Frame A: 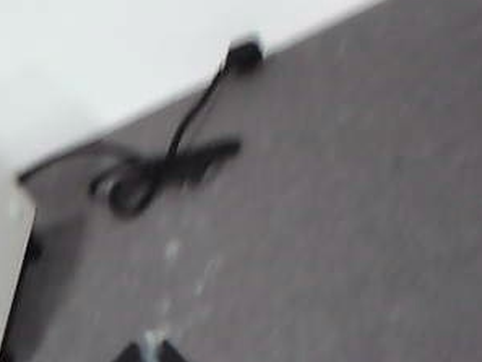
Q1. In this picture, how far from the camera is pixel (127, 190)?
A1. about 0.670 m

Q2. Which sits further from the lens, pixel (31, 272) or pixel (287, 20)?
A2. pixel (287, 20)

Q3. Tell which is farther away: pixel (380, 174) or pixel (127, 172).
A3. pixel (127, 172)

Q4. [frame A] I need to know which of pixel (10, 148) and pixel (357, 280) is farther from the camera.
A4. pixel (10, 148)

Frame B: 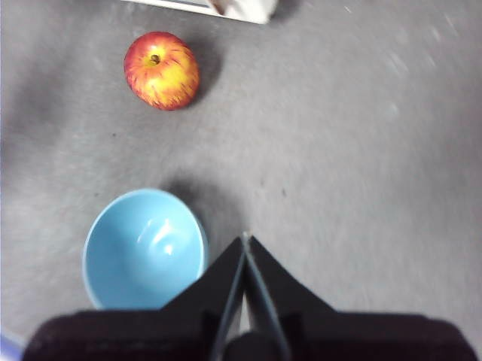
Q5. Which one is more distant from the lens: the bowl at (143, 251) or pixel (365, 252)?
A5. the bowl at (143, 251)

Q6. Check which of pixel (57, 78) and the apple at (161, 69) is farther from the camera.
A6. pixel (57, 78)

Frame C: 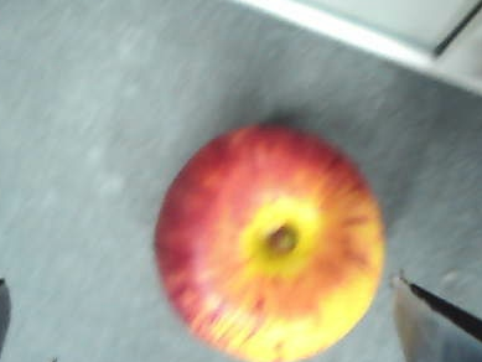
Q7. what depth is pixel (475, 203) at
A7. about 0.221 m

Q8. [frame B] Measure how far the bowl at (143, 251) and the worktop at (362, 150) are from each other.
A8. about 0.250 m

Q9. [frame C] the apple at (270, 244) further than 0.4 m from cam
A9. no

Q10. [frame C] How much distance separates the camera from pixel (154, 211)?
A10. about 0.225 m

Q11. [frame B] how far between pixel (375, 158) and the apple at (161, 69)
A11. about 0.221 m

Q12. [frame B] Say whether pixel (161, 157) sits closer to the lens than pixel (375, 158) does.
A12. no

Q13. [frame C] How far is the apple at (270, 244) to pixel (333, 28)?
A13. about 0.081 m

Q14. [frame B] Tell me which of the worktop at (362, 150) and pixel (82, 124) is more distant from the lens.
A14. pixel (82, 124)

